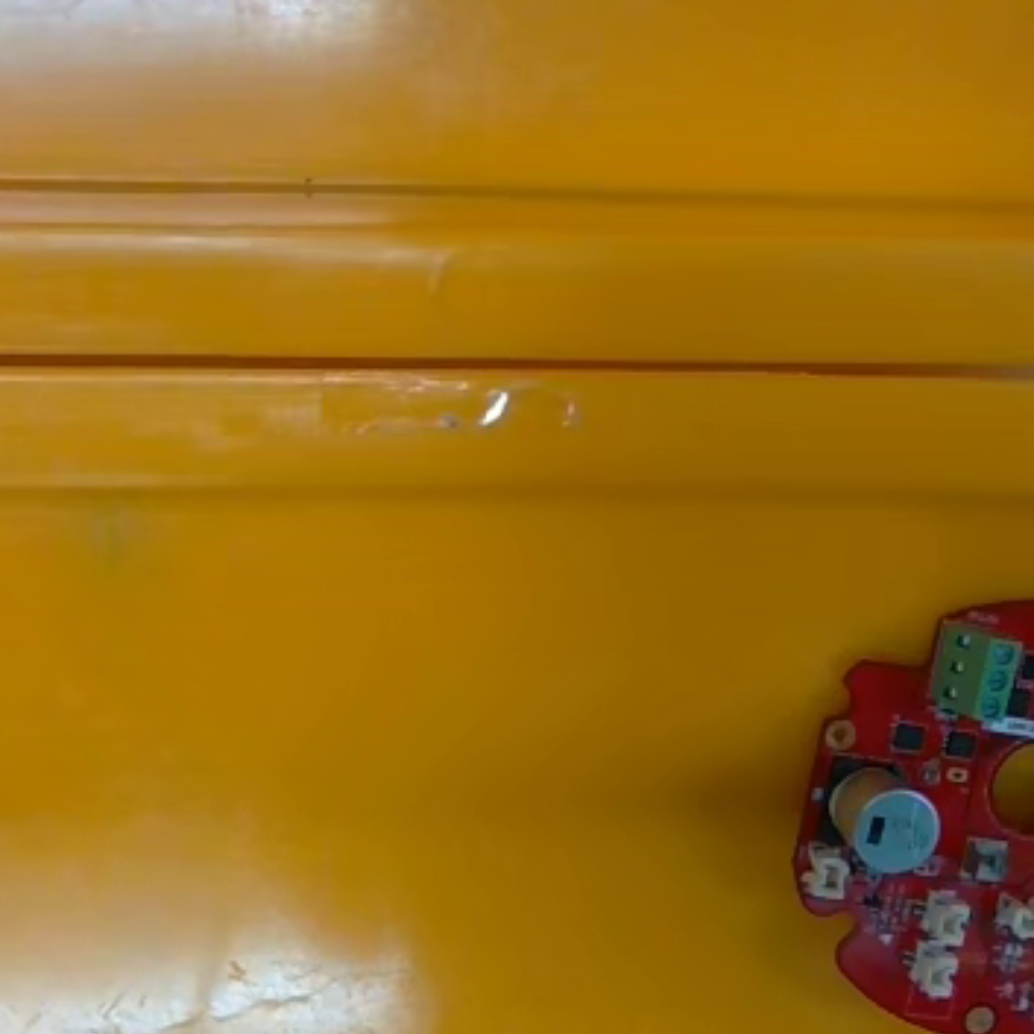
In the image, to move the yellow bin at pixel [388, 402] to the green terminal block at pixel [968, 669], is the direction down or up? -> down
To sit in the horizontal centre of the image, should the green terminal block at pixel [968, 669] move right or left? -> left
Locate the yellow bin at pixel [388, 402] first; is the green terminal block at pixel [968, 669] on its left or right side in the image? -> right
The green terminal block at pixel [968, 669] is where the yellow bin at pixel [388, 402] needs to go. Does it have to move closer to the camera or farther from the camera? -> farther
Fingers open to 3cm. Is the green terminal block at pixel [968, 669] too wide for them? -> no
